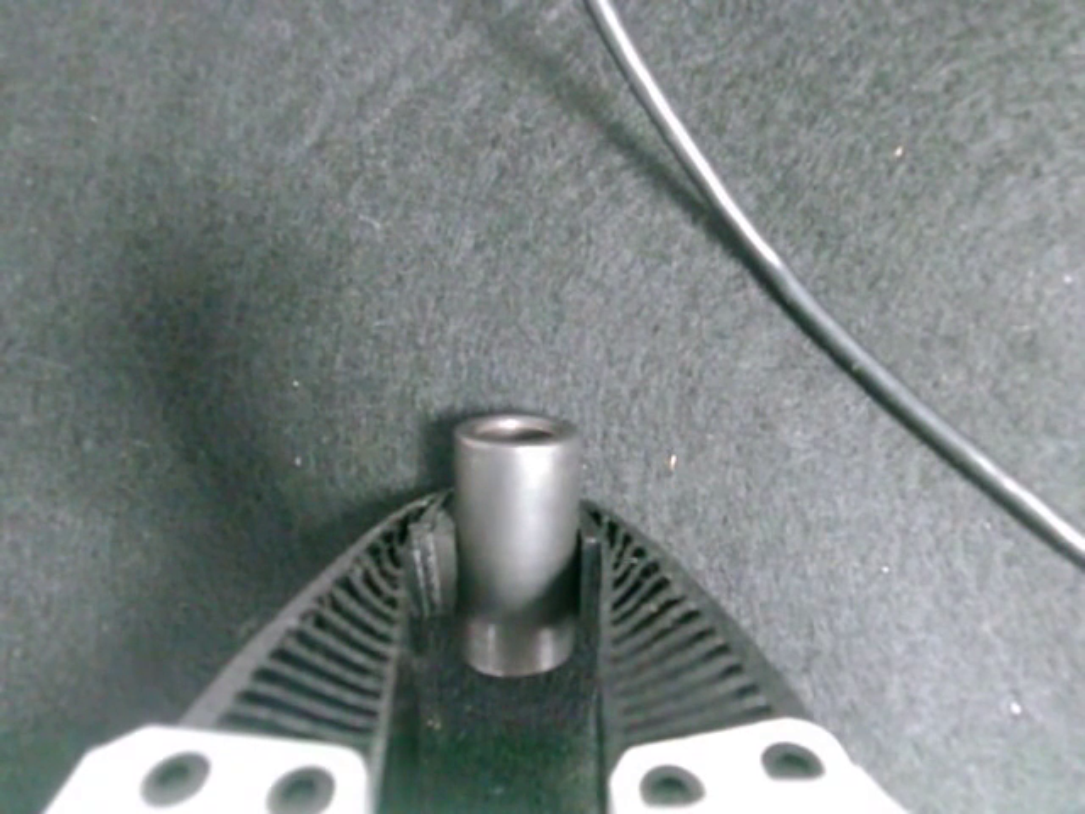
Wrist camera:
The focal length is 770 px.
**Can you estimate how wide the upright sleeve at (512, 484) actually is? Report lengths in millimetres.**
That'd be about 18mm.

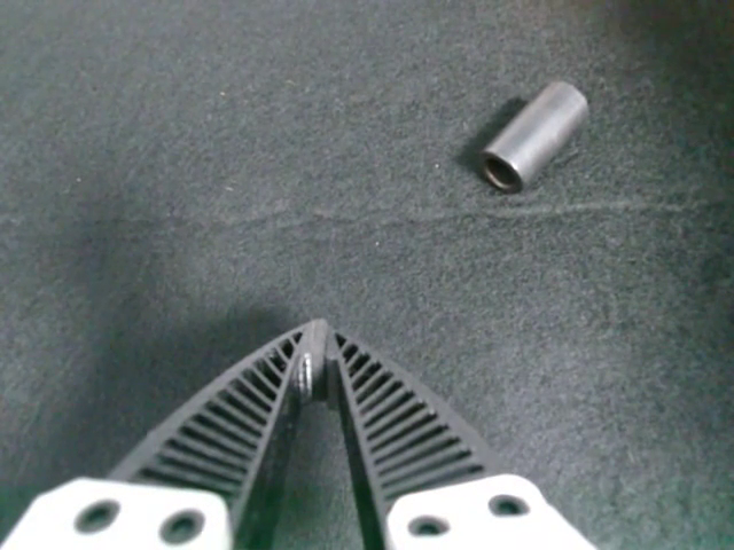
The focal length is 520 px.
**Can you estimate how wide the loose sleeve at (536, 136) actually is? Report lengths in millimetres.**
That'd be about 18mm.

